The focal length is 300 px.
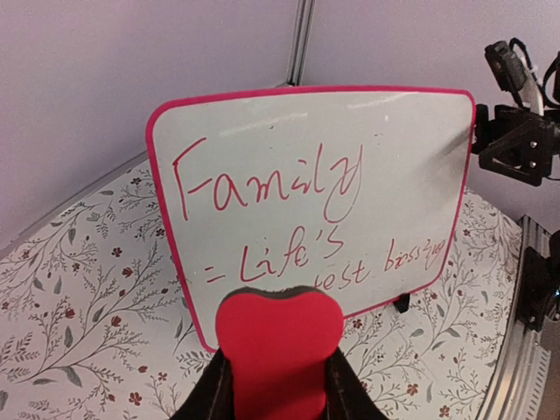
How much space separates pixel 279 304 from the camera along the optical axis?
83 mm

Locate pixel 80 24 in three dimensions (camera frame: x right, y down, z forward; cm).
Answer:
(-28.0, -25.8, 30.8)

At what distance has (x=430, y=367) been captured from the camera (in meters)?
0.335

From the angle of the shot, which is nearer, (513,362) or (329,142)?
(329,142)

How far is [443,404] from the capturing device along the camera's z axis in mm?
300

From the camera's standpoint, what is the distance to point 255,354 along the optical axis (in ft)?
0.265

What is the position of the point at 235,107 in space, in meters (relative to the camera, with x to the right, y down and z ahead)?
(-0.031, -0.074, 0.213)

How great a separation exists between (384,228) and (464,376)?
0.270m

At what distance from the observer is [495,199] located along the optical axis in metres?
0.606

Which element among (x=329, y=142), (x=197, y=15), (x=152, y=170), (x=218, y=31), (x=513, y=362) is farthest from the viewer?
(x=218, y=31)

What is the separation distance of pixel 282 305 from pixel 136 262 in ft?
1.229

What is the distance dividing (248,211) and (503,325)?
47.3 cm

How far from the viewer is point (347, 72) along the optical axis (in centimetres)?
70.5

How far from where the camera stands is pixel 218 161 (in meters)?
0.227

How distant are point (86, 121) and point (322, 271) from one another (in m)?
0.431

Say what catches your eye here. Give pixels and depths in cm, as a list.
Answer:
- red eraser (280, 346): 8.1 cm

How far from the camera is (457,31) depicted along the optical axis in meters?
0.469

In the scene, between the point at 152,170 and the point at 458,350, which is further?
the point at 458,350
